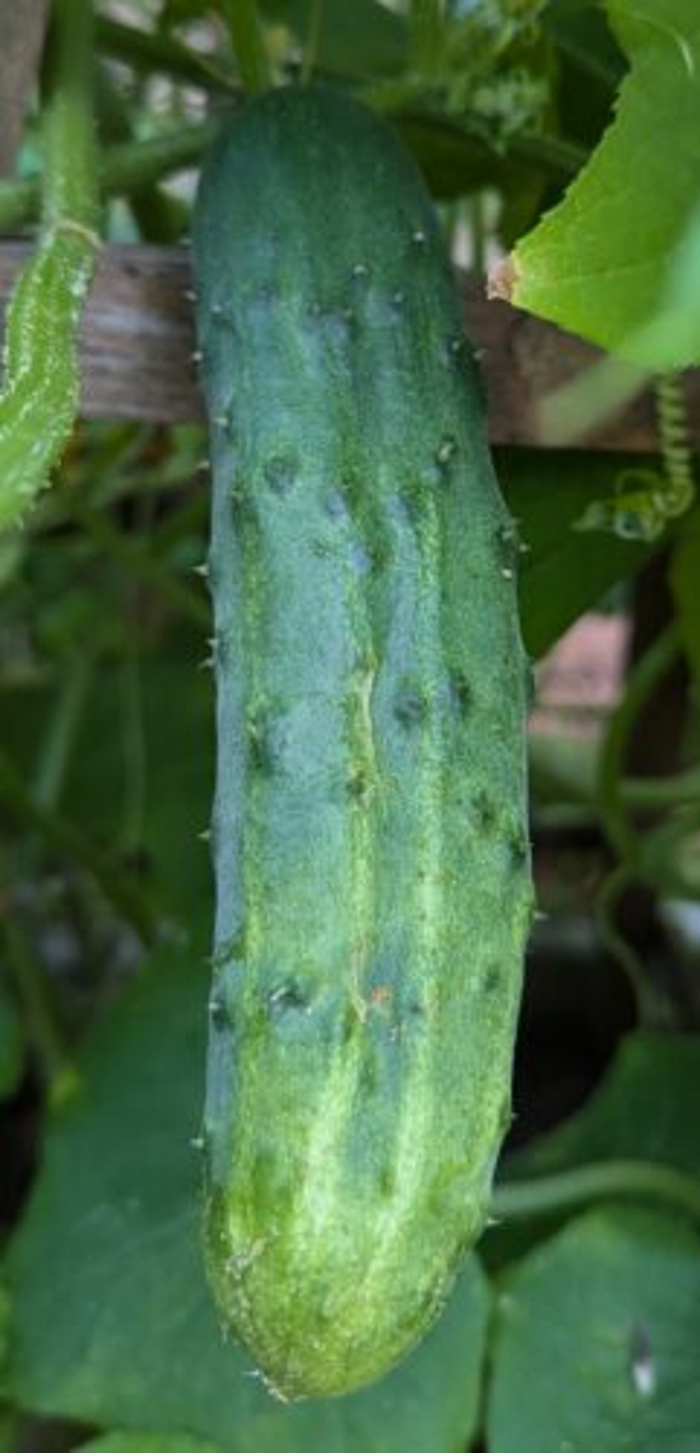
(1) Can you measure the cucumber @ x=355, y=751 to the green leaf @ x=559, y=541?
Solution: Approximately 137mm.
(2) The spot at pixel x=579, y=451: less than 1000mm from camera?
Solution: Yes
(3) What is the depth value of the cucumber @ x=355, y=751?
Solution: The cucumber @ x=355, y=751 sits about 538mm away.
